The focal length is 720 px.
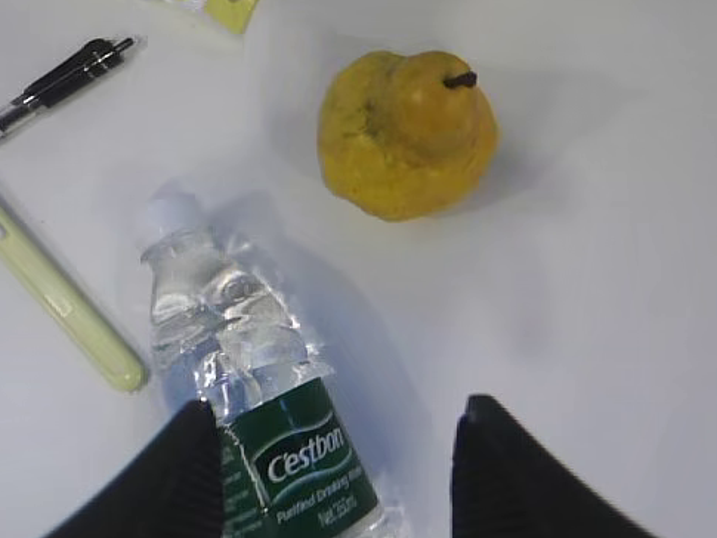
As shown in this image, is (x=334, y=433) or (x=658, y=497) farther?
(x=658, y=497)

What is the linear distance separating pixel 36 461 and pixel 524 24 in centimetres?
29.8

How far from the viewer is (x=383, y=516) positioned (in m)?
0.281

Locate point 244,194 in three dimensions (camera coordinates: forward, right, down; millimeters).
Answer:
(335, -53, -35)

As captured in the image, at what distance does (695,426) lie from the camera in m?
0.307

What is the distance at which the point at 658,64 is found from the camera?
0.325 m

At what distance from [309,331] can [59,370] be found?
117mm

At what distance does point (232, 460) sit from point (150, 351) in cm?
8.8

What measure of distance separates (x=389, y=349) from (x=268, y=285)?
0.204 ft

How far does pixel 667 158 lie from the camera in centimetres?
32.0

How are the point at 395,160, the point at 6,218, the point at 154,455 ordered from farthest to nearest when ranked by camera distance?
the point at 6,218 > the point at 395,160 > the point at 154,455

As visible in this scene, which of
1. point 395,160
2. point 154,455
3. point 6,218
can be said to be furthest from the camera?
point 6,218

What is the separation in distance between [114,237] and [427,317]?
150mm

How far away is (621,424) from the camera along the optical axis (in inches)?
12.17

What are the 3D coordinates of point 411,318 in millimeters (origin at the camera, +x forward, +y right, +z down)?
(322, 24, 22)

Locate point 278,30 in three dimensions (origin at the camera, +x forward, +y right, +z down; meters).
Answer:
(0.342, -0.038, -0.113)

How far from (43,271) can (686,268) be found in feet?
0.930

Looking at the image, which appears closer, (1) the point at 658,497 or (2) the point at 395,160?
(2) the point at 395,160

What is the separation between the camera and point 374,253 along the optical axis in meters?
0.326

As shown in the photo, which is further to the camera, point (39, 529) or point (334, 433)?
point (39, 529)

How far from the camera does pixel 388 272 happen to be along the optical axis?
32.5 cm

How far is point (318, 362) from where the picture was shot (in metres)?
0.323

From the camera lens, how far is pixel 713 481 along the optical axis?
0.304 metres
